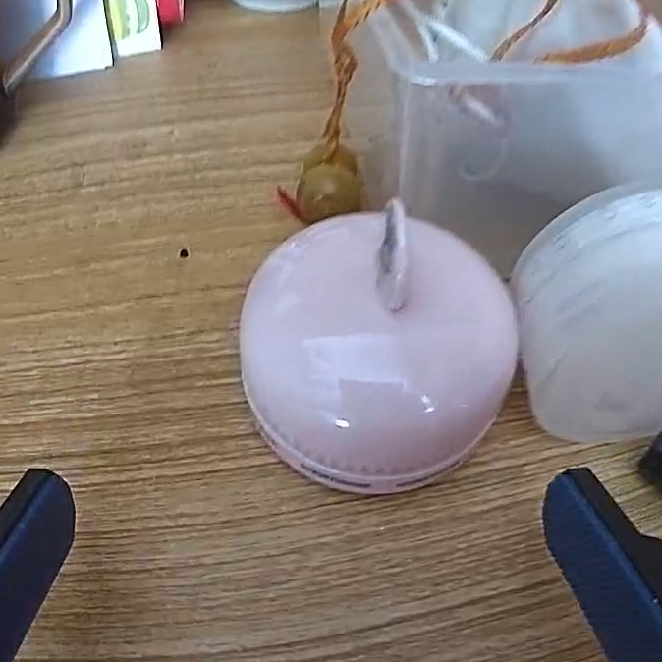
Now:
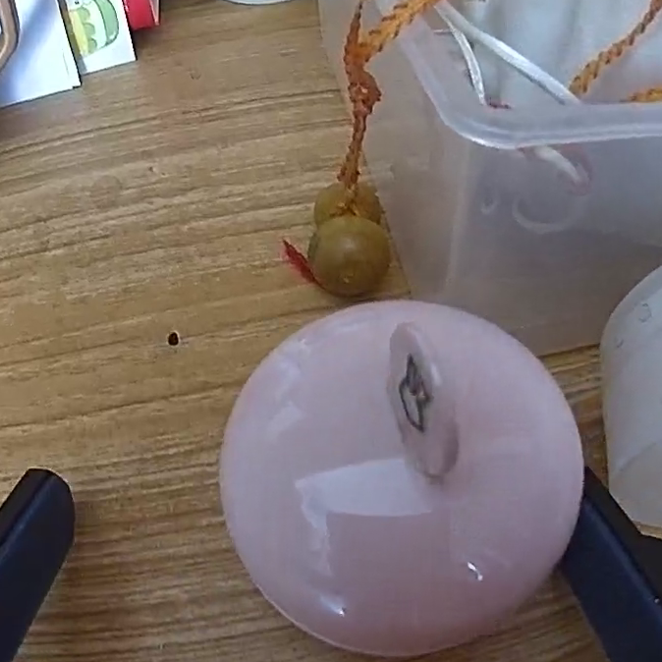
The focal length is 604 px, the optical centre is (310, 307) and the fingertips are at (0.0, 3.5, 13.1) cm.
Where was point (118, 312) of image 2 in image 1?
[140, 233]
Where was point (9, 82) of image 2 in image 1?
[53, 57]
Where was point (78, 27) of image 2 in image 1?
[115, 16]
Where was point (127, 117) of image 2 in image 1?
[152, 92]
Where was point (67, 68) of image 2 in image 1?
[103, 49]
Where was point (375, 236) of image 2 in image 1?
[350, 182]
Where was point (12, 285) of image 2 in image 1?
[50, 211]
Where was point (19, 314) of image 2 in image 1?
[55, 232]
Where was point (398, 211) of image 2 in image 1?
[371, 172]
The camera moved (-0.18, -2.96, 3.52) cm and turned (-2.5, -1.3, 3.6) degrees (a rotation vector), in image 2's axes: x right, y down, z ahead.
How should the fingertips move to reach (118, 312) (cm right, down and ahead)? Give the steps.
In image 1: (140, 233)
Lens distortion: small
Without the rotation = (140, 233) rotated by (2.5, 1.3, -3.6) degrees = (149, 217)
Shift in y = 217 - 312 = -95 px
Pixels from centre = 217 - 307 = -90 px
Depth = (focal length * move down - pixels from centre * move ahead) / shift = (604 * (-2.96) - (-90) * 3.52) / (-95) = (-1787.84 - (-316.8)) / (-95) = -1471.04 / (-95) = 15.5 cm
Right of the camera ~ -5.1 cm
Down from the camera ~ 0.2 cm
Offset = (right, down, depth) - fingertips = (-5.1, 0.2, 15.5) - (0.0, 3.5, 13.1) = (-5.1, -3.3, 2.4) cm
Is that point where the fingertips would close? no
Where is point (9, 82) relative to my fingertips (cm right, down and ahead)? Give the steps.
In image 1: (53, 57)
Lens distortion: noticeable, but triangulation still works here
Without the rotation = (53, 57) rotated by (2.5, 1.3, -3.6) degrees = (48, 45)
Shift in x = 48 - 9 = 39 px
Pixels from centre = 48 - 310 = -262 px
Depth = (focal length * move right - pixels from centre * move ahead) / shift = (604 * (-0.18) - (-262) * 3.52) / 39 = (-108.72 - (-922.24)) / 39 = 813.52 / 39 = 20.9 cm
Right of the camera ~ -12.1 cm
Down from the camera ~ -9.0 cm
Offset = (right, down, depth) - fingertips = (-12.1, -9.0, 20.9) - (0.0, 3.5, 13.1) = (-12.1, -12.5, 7.8) cm
Is that point where the fingertips would close? no
